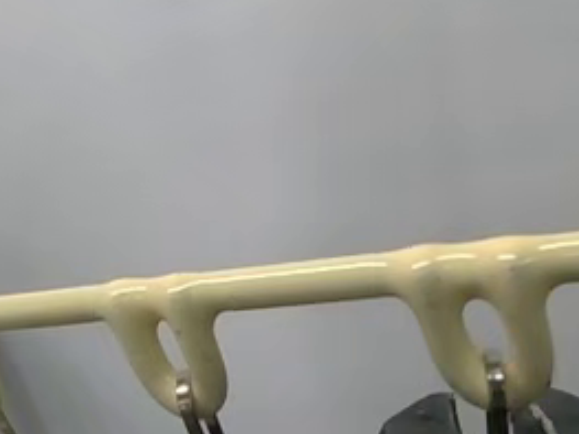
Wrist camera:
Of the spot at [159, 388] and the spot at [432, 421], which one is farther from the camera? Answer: the spot at [159, 388]
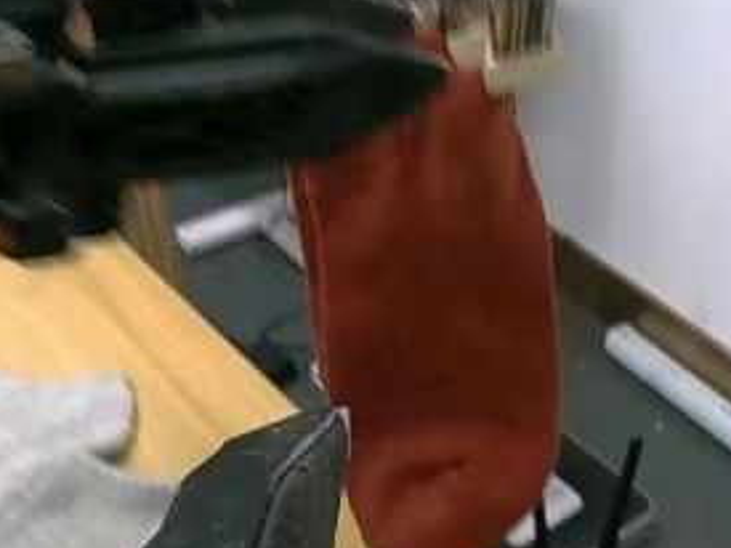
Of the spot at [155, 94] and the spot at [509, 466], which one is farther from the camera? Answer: the spot at [509, 466]
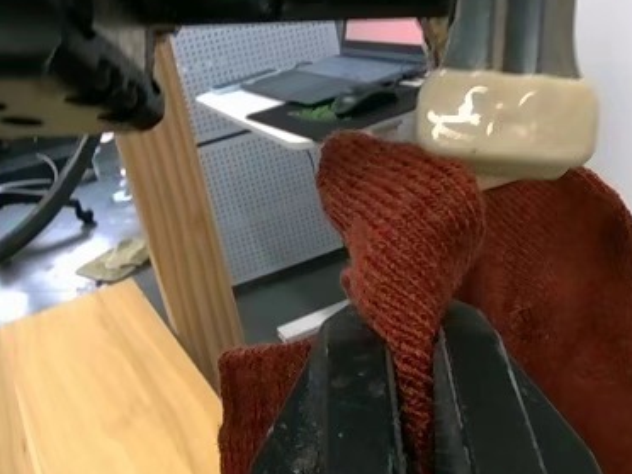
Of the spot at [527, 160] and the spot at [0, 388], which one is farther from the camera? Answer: the spot at [0, 388]
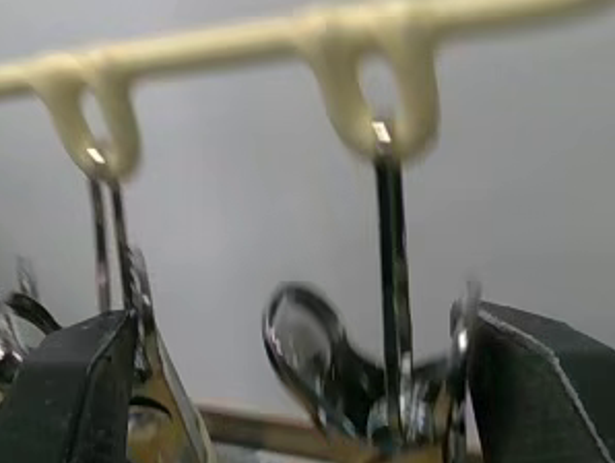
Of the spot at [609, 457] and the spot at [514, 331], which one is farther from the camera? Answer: the spot at [514, 331]
